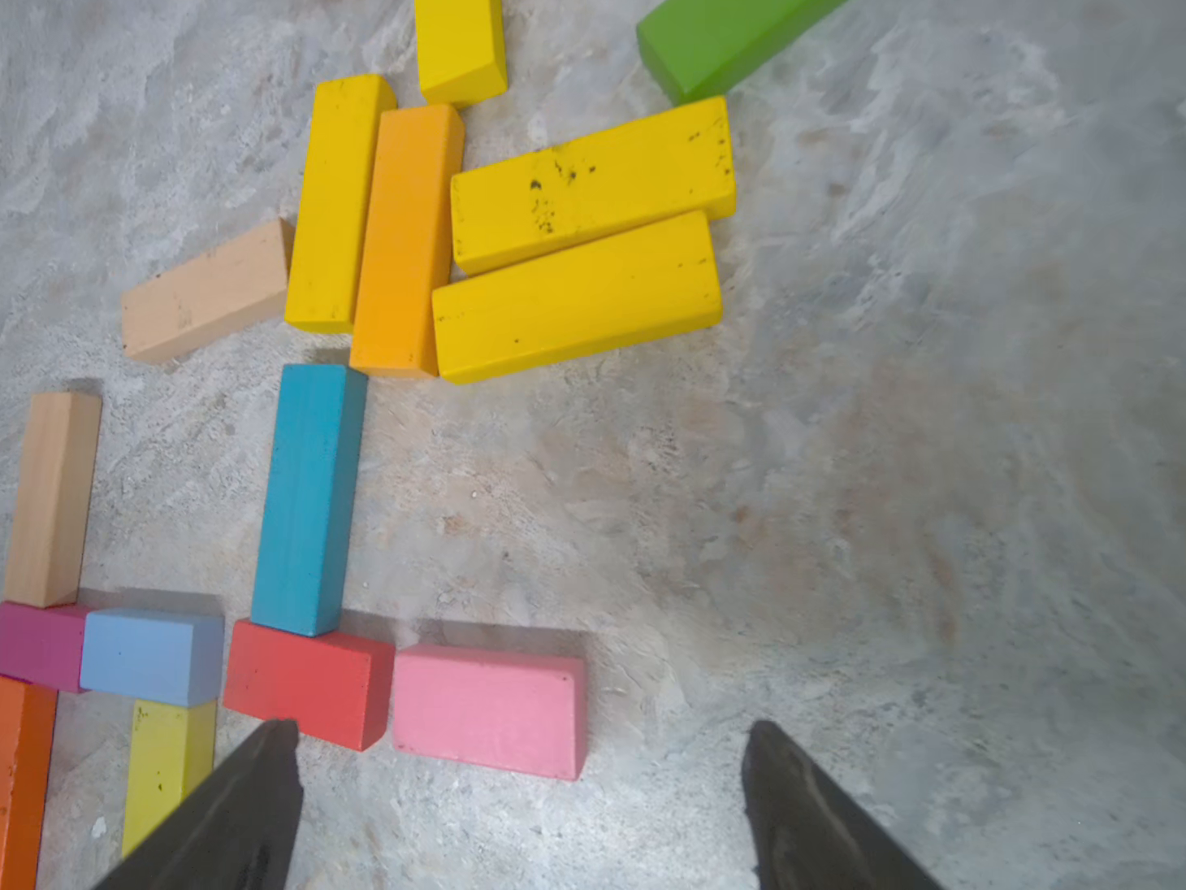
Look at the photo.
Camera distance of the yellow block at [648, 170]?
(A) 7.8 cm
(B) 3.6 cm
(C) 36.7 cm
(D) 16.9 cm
D
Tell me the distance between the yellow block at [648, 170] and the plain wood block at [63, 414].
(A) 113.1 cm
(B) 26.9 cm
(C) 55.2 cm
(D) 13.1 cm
B
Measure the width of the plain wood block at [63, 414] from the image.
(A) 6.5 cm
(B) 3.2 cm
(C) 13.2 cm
B
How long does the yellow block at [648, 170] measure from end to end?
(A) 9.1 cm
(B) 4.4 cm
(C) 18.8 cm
A
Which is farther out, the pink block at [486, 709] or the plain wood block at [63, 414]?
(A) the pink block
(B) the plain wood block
B
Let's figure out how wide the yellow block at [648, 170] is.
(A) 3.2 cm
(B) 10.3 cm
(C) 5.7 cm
A
